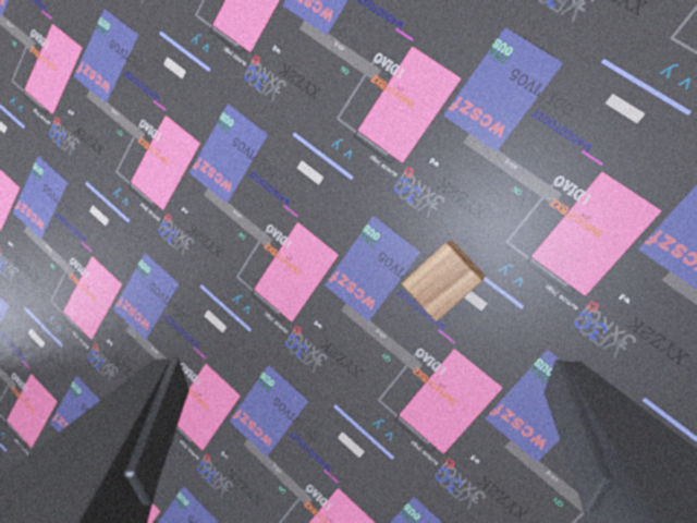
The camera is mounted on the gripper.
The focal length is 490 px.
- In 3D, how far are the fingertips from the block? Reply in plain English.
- Distance is 29.5 cm.
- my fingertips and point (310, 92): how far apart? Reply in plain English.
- That's about 39.5 cm.
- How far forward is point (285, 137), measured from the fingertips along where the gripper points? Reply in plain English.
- Around 37.1 cm forward.
